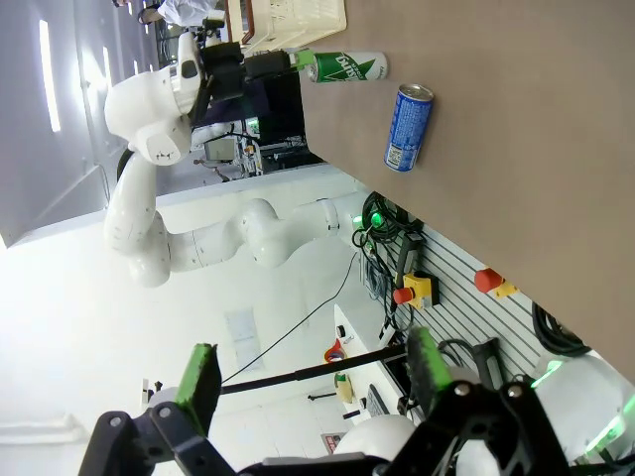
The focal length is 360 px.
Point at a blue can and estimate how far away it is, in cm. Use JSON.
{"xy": [407, 125], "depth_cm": 48.9}
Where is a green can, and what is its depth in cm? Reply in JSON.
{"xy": [344, 66], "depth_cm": 53.2}
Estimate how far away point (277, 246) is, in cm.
93.3
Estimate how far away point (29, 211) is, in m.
1.966
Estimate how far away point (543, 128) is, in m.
0.305
